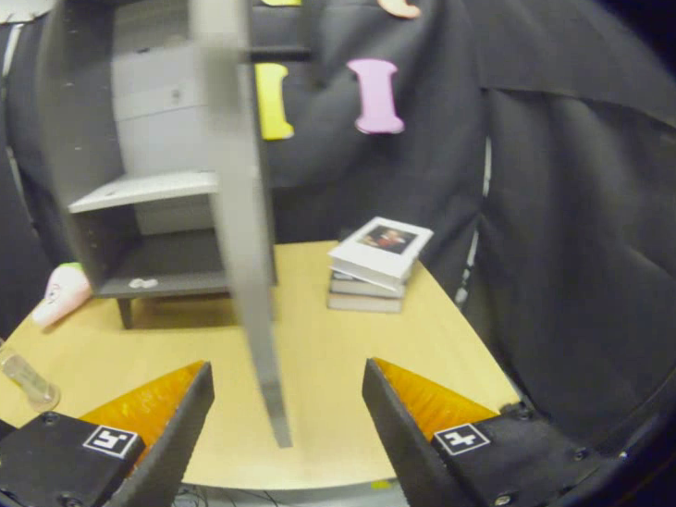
greater camera distance (point (x=435, y=418), point (x=335, y=320)) ... point (x=335, y=320)
deeper object, point (x=154, y=211) vs point (x=282, y=125) ... point (x=282, y=125)
distance between point (x=282, y=125) and point (x=154, y=211) ... 0.47 m
